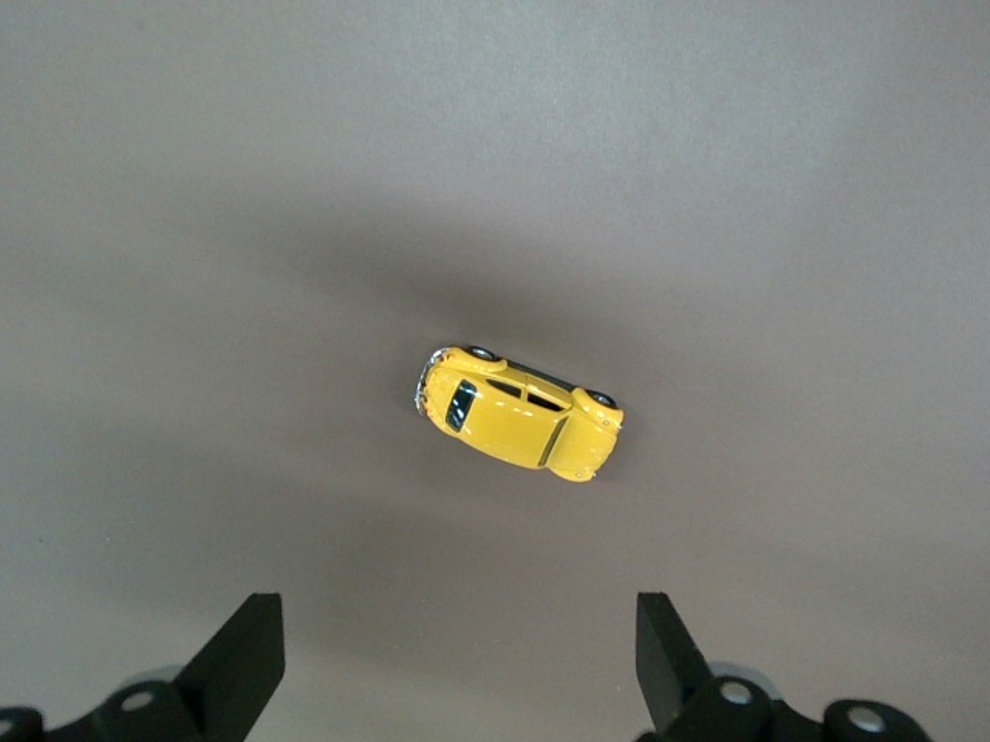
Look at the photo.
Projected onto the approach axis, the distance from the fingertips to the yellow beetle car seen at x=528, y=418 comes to 0.127 m.
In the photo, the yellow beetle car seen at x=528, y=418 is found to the right of the gripper.
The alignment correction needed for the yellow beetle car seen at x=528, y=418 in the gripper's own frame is 0.024 m right and 0.032 m up.
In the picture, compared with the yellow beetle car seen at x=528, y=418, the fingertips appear lower.
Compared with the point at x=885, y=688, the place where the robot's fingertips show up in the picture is higher.
